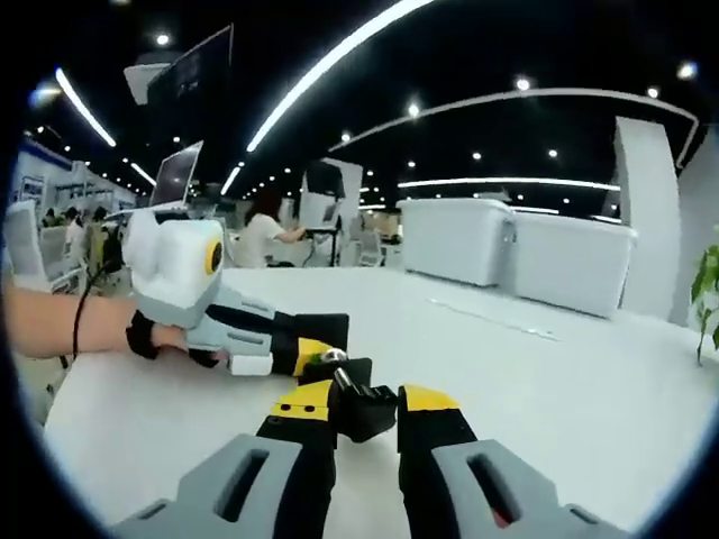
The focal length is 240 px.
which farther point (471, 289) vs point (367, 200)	Point (367, 200).
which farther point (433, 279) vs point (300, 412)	Point (433, 279).
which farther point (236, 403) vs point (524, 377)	Point (524, 377).
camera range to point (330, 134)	390 cm.
